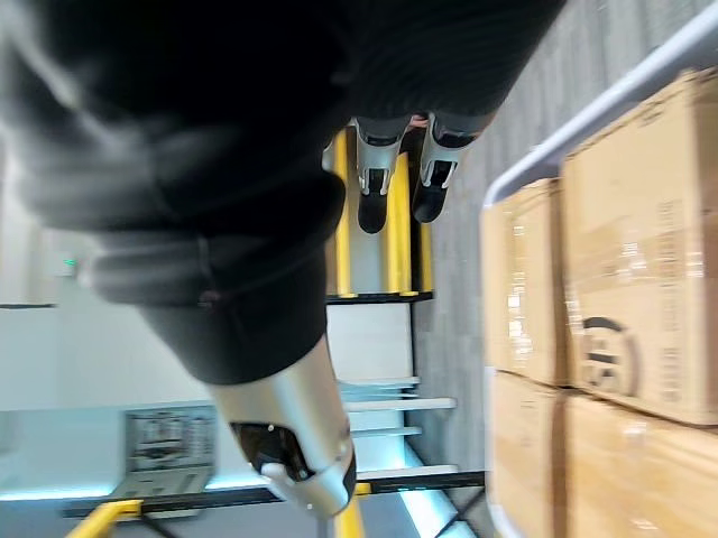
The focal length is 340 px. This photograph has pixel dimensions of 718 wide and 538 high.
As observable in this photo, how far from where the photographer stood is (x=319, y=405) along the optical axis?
0.345ft

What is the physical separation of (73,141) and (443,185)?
5.84 inches

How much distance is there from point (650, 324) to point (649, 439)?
0.082 metres

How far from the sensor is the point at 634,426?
248 millimetres

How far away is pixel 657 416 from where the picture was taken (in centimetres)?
24.3

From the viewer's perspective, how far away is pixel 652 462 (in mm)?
231

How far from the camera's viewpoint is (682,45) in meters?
0.225

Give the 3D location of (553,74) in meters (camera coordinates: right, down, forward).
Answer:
(0.596, -0.602, 0.993)

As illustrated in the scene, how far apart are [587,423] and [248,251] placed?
34.3 cm

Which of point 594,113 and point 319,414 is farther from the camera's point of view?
point 594,113

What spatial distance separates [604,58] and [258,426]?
112.2 centimetres

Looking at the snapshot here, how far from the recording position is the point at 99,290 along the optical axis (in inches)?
2.50

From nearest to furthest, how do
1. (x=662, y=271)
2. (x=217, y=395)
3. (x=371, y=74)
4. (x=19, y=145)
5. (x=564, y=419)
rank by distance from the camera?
(x=19, y=145) → (x=371, y=74) → (x=217, y=395) → (x=662, y=271) → (x=564, y=419)

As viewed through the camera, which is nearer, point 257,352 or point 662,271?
point 257,352

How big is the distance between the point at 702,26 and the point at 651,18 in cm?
72.5

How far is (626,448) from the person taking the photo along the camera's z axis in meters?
0.252

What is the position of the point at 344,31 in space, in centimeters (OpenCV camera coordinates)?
(-0.1, -3.2, 4.5)

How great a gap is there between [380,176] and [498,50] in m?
0.092

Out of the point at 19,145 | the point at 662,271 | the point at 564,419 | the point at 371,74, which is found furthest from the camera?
the point at 564,419

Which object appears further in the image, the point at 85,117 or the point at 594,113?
the point at 594,113

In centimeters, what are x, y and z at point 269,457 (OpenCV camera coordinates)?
(-2.5, 5.5, 10.5)

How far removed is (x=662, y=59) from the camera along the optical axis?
0.787 feet

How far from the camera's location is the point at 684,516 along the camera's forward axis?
205 millimetres
